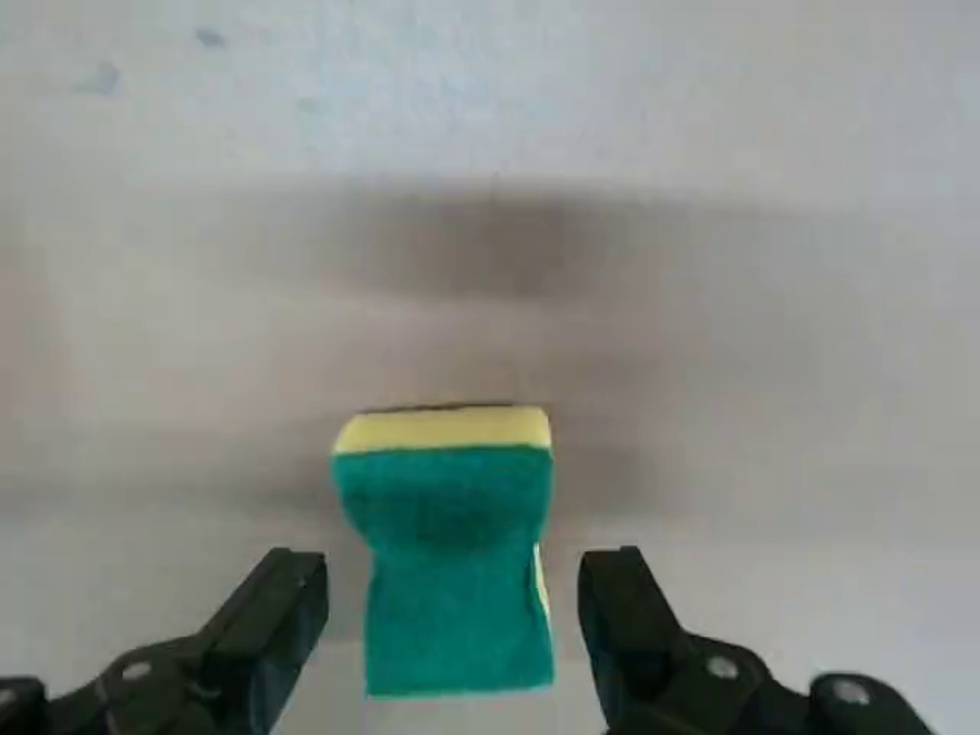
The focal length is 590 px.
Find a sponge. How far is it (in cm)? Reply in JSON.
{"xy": [444, 489], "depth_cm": 17.6}
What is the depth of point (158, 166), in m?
0.176
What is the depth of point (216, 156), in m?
0.175
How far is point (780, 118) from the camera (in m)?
0.175
